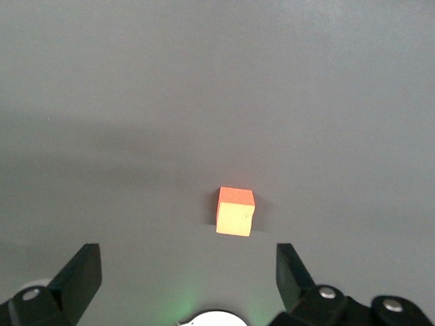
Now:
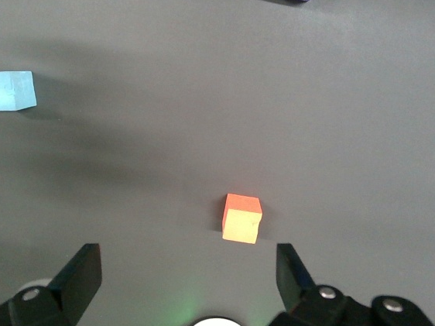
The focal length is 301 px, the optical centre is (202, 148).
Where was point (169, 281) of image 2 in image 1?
[167, 276]
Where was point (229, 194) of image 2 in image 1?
[222, 187]
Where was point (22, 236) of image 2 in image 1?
[18, 236]
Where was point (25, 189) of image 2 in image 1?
[18, 189]
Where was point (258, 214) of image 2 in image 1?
[251, 207]
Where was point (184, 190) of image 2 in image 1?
[177, 185]
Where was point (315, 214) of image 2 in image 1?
[310, 205]
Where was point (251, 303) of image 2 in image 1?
[249, 295]
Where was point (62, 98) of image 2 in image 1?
[50, 97]
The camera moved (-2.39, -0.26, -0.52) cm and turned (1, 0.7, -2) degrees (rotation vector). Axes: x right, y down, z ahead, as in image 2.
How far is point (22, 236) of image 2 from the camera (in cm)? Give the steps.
Same point in image 1: (18, 236)
Lens distortion: small
With the camera's turn undone = (18, 236) rotated by (-1, -0.7, 2) degrees = (9, 236)
Disparity in x = 9 - 22 = -13 px
Pixels from centre = 9 - 202 = -193 px
Depth = (focal length * move right - pixels from centre * move ahead) / disparity = (301 * (-2.39) - (-193) * (-0.52)) / (-13) = (-719.39 - 100.36) / (-13) = -819.75 / (-13) = 63.1 cm
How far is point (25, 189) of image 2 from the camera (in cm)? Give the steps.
Same point in image 1: (18, 189)
Lens distortion: small
With the camera's turn undone = (18, 189) rotated by (-1, -0.7, 2) degrees = (11, 188)
Disparity in x = 11 - 25 = -14 px
Pixels from centre = 11 - 202 = -191 px
Depth = (focal length * move right - pixels from centre * move ahead) / disparity = (301 * (-2.39) - (-191) * (-0.52)) / (-14) = (-719.39 - 99.32) / (-14) = -818.71 / (-14) = 58.5 cm
